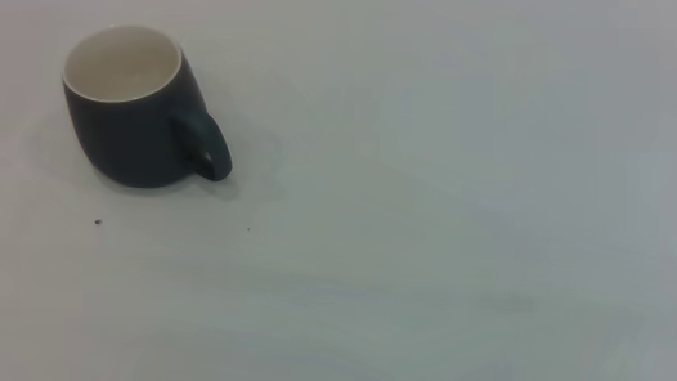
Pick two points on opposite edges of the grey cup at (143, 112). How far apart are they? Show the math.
Real size ≈ 9.4 cm
Opposite edges: (79, 143), (198, 87)
Size in pixels = √((198 − 79)² + (143 − 87)²) = 132 px
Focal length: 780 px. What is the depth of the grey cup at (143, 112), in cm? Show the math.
Distance from the camera = focal length × real size / size in pixels = 780 × 9.4 / 132 = 55.5 cm
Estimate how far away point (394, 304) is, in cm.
55.2
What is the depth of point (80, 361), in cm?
52.3
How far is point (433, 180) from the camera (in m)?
0.612
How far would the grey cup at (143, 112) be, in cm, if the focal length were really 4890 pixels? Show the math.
Distance from the camera = focal length × real size / size in pixels = 4890 × 9.4 / 132 = 348.2 cm
